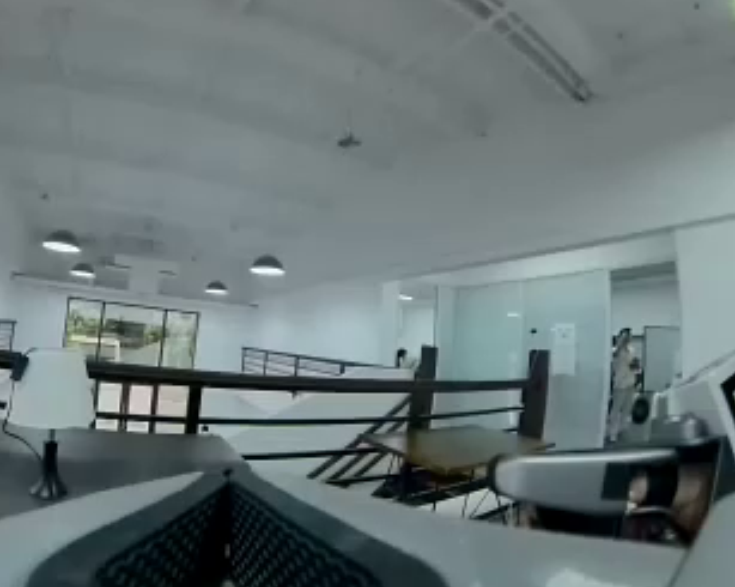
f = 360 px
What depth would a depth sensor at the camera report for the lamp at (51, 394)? 0.57 m
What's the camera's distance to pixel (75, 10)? 1.90 m
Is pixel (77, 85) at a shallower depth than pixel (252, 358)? yes
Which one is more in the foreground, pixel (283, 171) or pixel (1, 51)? pixel (1, 51)
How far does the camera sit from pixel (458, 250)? 4.58 m
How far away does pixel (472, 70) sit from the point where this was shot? 3.35 m
